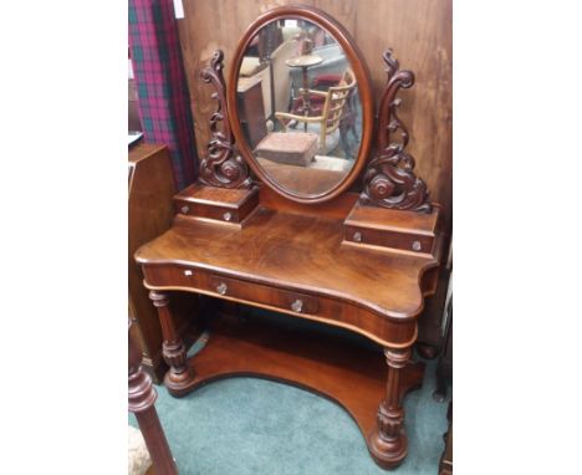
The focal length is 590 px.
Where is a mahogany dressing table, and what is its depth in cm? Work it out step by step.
Pixel: (307, 253)
Opposite edges: (277, 10), (382, 465)
Size in the image = √((382 − 277)² + (465 − 10)²) = 467 px
Actual size ≈ 177.6 cm
Depth = focal length × actual size ÷ size in the image = 590 × 177.6 ÷ 467 = 224.4 cm
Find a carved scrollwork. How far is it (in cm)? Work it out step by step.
Pixel: (392, 153)
Opposite edges: (391, 50), (396, 208)
Size in the image = √((396 − 391)² + (208 − 50)²) = 158 px
Actual size ≈ 58.1 cm
Depth = focal length × actual size ÷ size in the image = 590 × 58.1 ÷ 158 = 217.0 cm
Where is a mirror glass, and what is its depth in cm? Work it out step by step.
Pixel: (300, 106)
Opposite edges: (282, 19), (316, 194)
Size in the image = √((316 − 282)² + (194 − 19)²) = 178 px
Actual size ≈ 67.1 cm
Depth = focal length × actual size ÷ size in the image = 590 × 67.1 ÷ 178 = 222.4 cm
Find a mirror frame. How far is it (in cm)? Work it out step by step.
Pixel: (362, 95)
Opposite edges: (295, 5), (317, 202)
Size in the image = √((317 − 295)² + (202 − 5)²) = 198 px
Actual size ≈ 68.9 cm
Depth = focal length × actual size ÷ size in the image = 590 × 68.9 ÷ 198 = 205.3 cm
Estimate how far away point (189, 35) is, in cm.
238.2
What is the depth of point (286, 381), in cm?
259.6
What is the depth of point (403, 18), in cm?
204.8
